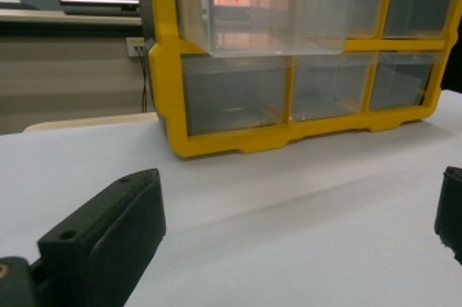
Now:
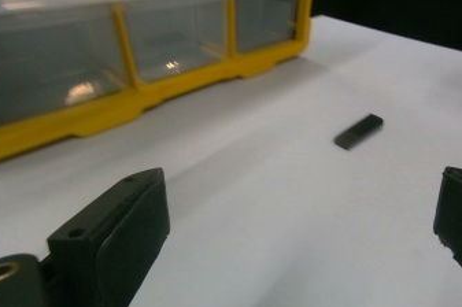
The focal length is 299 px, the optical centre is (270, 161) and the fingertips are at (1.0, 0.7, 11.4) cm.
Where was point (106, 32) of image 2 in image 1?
[278, 80]
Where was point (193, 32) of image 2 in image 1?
[333, 90]
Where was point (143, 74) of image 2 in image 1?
[294, 115]
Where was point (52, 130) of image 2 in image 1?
[226, 144]
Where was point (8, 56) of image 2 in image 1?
[203, 93]
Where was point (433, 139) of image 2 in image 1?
out of view
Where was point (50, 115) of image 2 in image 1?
[228, 133]
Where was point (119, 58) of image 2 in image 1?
[282, 100]
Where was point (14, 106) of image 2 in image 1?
[206, 124]
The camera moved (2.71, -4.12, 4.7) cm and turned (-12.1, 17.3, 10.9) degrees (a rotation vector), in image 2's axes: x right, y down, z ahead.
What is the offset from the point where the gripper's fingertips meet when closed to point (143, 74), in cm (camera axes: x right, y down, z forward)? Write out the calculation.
Same point in image 1: (294, 115)
Lens distortion: small
Corrected for the turn = (294, 115) rotated by (12.1, -17.3, -10.9) degrees = (185, 50)
Shift in x = 185 - 143 = 42 px
Pixels from centre = 185 - 270 = -85 px
Depth = (focal length * move right - pixels from centre * move ahead) / shift = (299 * 2.71 - (-85) * 4.7) / 42 = (810.29 - (-399.5)) / 42 = 1209.79 / 42 = 28.8 cm
Right of the camera = (x - centre x) * depth / focal length = (143 - 270) * 28.8 / 299 = -12.2 cm
Down from the camera = (y - centre y) * depth / focal length = (74 - 161) * 28.8 / 299 = -8.4 cm
From the fingertips = (right, down, depth) - fingertips = (-12.2, -8.4, 28.8) - (1.0, 0.7, 11.4) = (-13.2, -9.1, 17.4) cm
If I closed now, would that point be between the fingertips? no
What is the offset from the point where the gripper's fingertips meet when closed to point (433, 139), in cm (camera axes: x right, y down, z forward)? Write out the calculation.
Same point in image 1: out of view, so can't triangulate
Depth: about 29.5 cm
Right of the camera: about 16.3 cm
Down from the camera: about -2.3 cm
From the fingertips = (right, down, depth) - fingertips = (16.3, -2.3, 29.5) - (1.0, 0.7, 11.4) = (15.3, -3.0, 18.1) cm
If I closed now, would that point be between the fingertips? no
